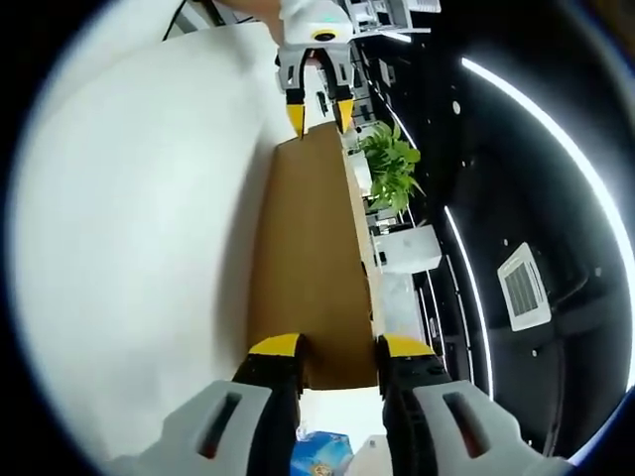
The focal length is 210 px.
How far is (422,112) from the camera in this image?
3674mm

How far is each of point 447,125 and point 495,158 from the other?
4.416ft

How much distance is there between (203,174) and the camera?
12.7 centimetres

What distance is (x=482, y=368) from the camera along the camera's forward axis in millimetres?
3049

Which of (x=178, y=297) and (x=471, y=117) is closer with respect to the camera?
(x=178, y=297)

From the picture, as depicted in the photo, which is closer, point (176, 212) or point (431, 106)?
point (176, 212)

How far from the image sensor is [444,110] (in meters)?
2.86

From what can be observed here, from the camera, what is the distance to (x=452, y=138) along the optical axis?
117.57 inches

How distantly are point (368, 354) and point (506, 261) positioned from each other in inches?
118.40

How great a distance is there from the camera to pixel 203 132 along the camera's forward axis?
0.13 metres

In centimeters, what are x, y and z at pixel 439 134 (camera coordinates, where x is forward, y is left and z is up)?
(341.5, -208.8, 216.1)

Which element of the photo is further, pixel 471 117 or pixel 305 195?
pixel 471 117

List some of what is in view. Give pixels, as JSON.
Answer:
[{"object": "white desk", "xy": [139, 228]}]

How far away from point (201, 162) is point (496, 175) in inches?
125.69

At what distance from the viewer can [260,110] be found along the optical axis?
232 millimetres

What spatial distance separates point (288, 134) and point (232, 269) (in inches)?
10.98

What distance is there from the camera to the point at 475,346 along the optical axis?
3.51m

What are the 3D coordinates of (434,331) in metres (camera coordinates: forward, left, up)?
(5.065, -2.813, -2.551)
